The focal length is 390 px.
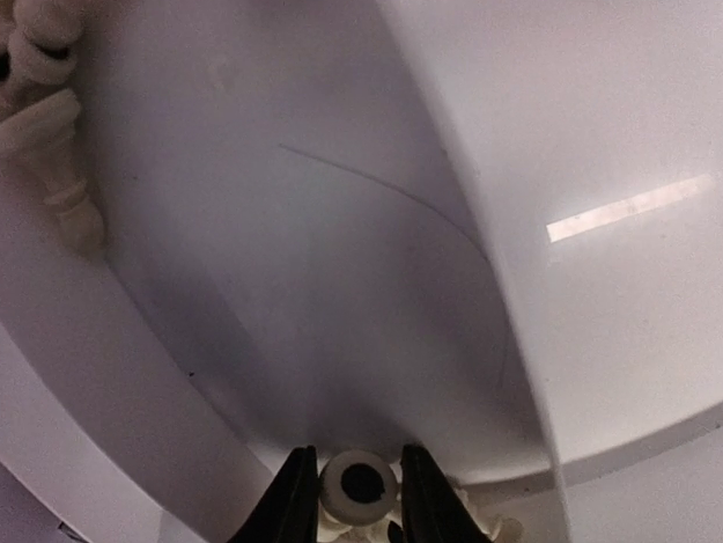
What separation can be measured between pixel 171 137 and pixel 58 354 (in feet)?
0.162

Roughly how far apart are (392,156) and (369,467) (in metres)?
0.071

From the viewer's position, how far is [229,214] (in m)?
0.069

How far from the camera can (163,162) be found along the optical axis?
66 mm

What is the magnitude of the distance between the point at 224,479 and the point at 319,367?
44 mm

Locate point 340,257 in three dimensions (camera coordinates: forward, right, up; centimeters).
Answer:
(7.0, -0.4, 0.2)

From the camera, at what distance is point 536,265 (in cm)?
6.5

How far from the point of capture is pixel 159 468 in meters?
0.074

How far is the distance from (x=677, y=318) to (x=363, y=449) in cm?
8.0

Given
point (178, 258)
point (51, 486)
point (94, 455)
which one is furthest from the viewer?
point (94, 455)

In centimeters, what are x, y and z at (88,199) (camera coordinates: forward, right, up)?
(6.9, -5.8, 1.5)

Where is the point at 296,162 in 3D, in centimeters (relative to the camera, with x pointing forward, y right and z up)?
(6.3, -1.1, 1.8)

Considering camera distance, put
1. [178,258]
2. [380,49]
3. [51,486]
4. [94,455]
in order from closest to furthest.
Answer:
[380,49]
[178,258]
[51,486]
[94,455]

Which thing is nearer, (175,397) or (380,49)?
(380,49)

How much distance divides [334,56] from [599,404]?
0.090 meters

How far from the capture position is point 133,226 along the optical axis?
0.073 m

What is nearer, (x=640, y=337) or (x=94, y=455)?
(x=640, y=337)

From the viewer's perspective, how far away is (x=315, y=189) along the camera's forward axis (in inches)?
2.54

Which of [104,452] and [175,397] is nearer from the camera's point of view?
[104,452]

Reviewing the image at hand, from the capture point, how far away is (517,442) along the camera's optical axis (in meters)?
0.086

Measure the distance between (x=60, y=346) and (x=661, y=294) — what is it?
121 mm

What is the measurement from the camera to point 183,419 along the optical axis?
0.086 meters

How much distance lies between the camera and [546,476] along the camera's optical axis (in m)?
0.090
